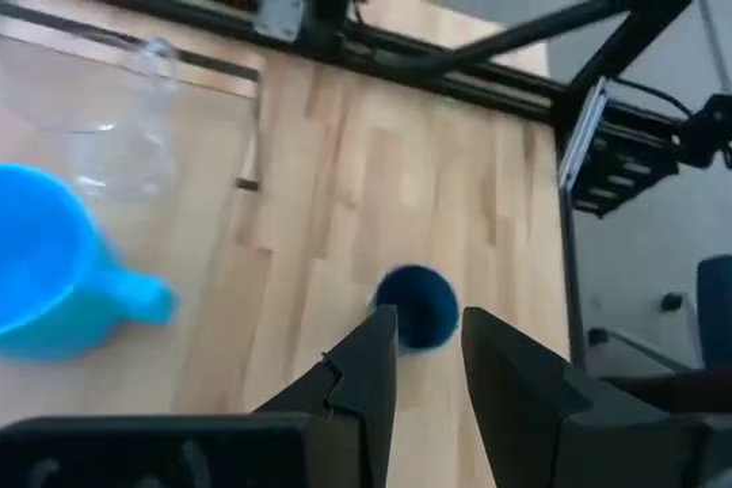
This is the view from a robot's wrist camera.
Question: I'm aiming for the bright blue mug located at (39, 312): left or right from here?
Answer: The bright blue mug located at (39, 312)? left.

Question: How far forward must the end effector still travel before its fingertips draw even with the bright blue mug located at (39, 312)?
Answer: Looks like 7.0 cm.

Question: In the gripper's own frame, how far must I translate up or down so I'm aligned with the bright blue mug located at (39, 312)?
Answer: Move 3.5 cm down.

